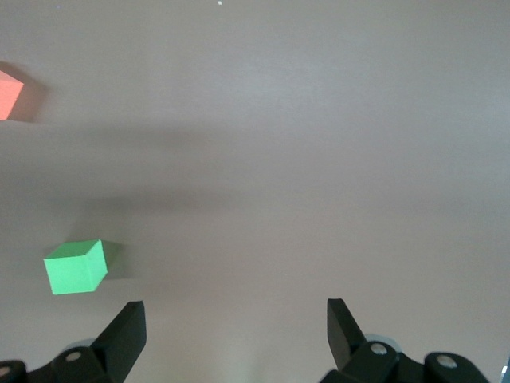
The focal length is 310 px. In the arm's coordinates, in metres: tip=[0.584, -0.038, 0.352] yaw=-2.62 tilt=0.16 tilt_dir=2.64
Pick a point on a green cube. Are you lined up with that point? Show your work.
Green cube: pixel (76, 267)
Spot straight below the gripper: (229, 175)
Error right in the image ≈ -0.234 m
Error up in the image ≈ -0.120 m
Image right, in the arm's axes = (cos(yaw), sin(yaw)) = (cos(-2.62), sin(-2.62)) = (-0.867, -0.498)
Image up, in the arm's axes = (-sin(yaw), cos(yaw)) = (0.498, -0.867)
Move = error right × image right + error up × image up = -0.234 × (-0.867, -0.498) + (-0.120) × (0.498, -0.867) = (0.143, 0.221) m
Target = tip + move = (0.584, -0.038) + (0.143, 0.221) = (0.727, 0.183) m
Length of the move = √(0.143² + 0.221²) = 0.263 m
Lined up (within 0.02 m)? 0.263 ≥ 0.02, so no
